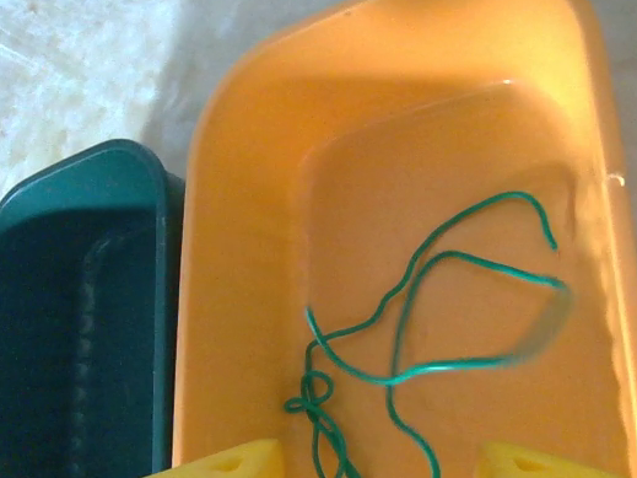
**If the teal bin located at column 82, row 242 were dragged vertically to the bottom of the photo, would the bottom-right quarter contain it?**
no

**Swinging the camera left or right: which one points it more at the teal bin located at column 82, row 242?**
left

